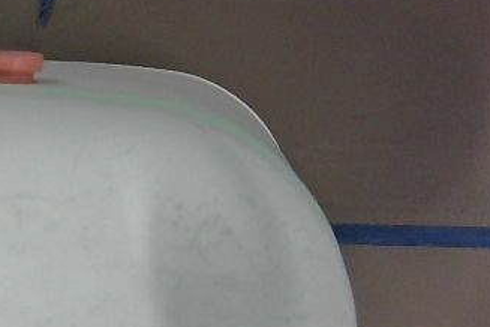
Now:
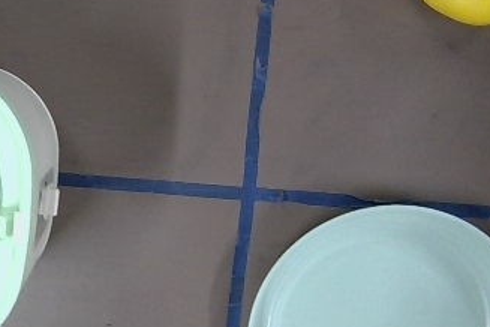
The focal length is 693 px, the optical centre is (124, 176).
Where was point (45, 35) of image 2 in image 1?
[250, 9]
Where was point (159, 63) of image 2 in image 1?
[444, 40]
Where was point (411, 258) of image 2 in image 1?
out of view
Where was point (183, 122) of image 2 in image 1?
[484, 132]
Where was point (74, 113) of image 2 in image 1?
[300, 130]
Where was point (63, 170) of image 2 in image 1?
hidden
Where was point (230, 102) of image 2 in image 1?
out of view
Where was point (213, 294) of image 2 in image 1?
out of view
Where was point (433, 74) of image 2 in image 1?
out of view
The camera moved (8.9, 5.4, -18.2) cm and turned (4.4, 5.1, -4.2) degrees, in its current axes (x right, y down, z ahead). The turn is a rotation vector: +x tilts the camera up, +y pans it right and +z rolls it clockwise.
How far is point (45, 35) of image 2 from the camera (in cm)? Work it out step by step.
In image 1: (250, 9)
Lens distortion: small
Without the rotation = (250, 9) rotated by (-4.4, -5.1, 4.2) degrees = (195, 73)
Disparity in x = 195 - 45 = 150 px
Pixels from centre = 195 - 124 = 71 px
Depth = (focal length * move right - pixels from centre * move ahead) / disparity = (693 * 8.9 - 71 * (-18.2)) / 150 = (6167.7 - (-1292.2)) / 150 = 7459.9 / 150 = 49.7 cm
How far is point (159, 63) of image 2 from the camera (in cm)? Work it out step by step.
In image 1: (444, 40)
Lens distortion: small
Without the rotation = (444, 40) rotated by (-4.4, -5.1, 4.2) degrees = (376, 119)
Disparity in x = 376 - 159 = 217 px
Pixels from centre = 376 - 124 = 252 px
Depth = (focal length * move right - pixels from centre * move ahead) / disparity = (693 * 8.9 - 252 * (-18.2)) / 217 = (6167.7 - (-4586.4)) / 217 = 10754.1 / 217 = 49.6 cm
